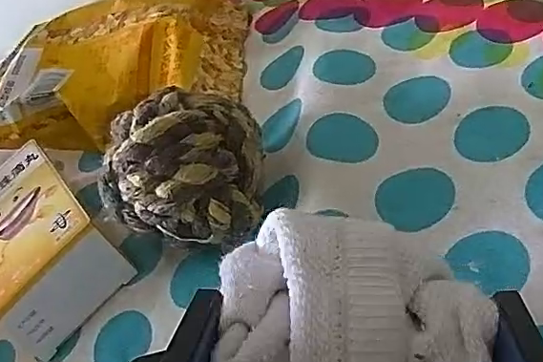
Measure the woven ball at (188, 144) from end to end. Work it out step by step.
Actual span: about 4.7 cm
Endpoints: (174, 243), (197, 92)
Apparent span = sqrt((197 - 174)^2 + (243 - 92)^2) = 153 px
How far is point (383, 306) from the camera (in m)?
0.11
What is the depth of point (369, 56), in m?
0.23
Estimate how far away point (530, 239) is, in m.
0.15
